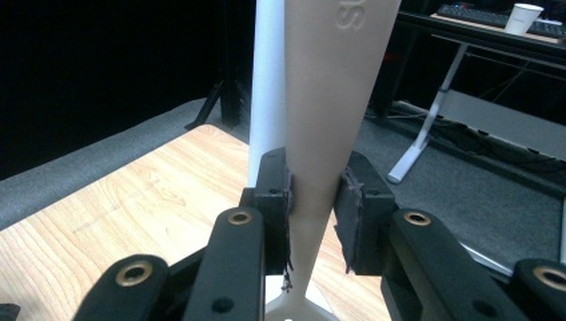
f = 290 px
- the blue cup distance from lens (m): not visible
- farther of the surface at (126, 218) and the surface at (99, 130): surface at (99, 130)
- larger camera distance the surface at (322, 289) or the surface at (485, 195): surface at (485, 195)
